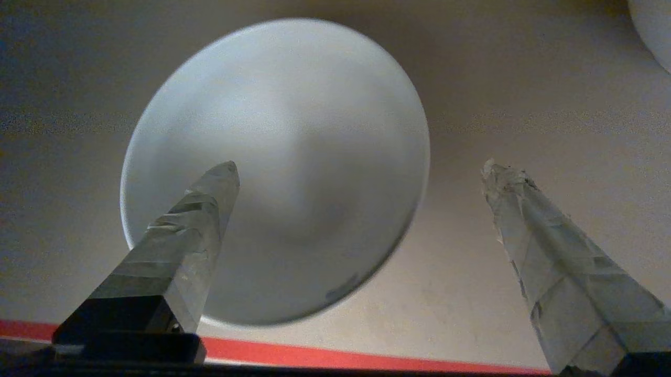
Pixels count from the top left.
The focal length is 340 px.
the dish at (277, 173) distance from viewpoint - 17.3 cm
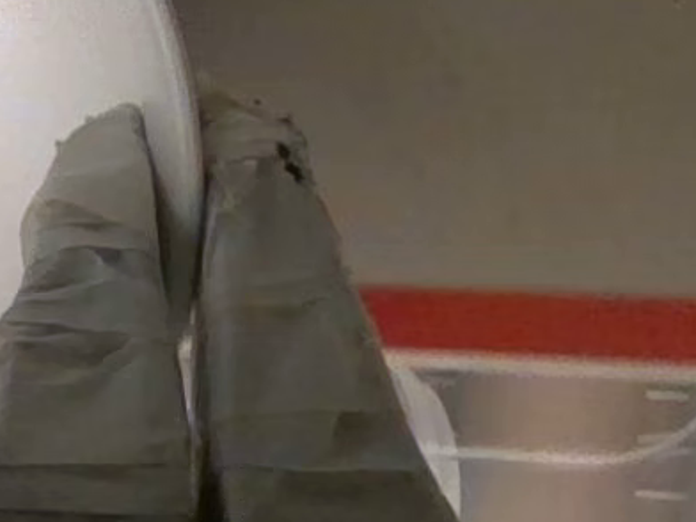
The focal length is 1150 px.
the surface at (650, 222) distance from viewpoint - 17.8 cm
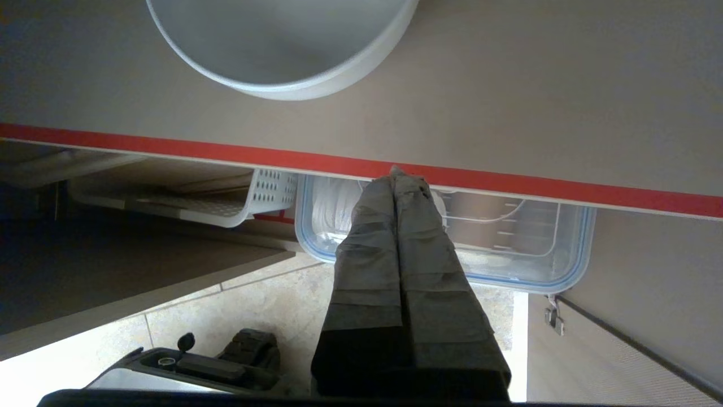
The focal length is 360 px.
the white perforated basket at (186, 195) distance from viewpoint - 52.7 cm
